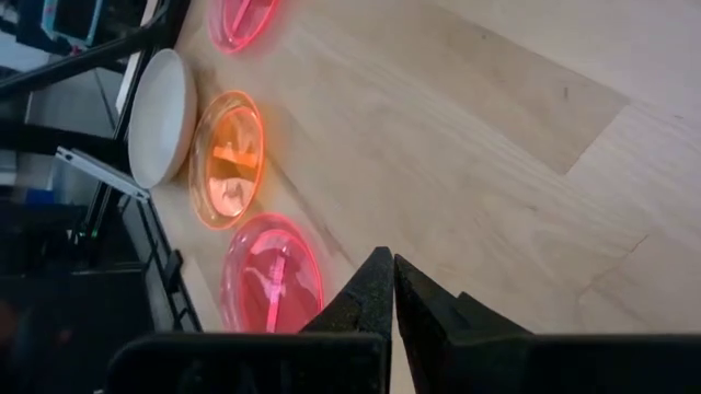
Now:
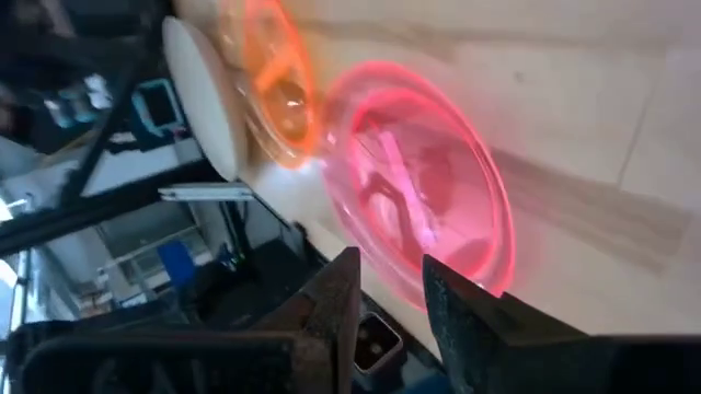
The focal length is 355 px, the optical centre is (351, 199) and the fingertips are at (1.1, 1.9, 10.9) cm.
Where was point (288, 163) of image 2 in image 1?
[204, 216]
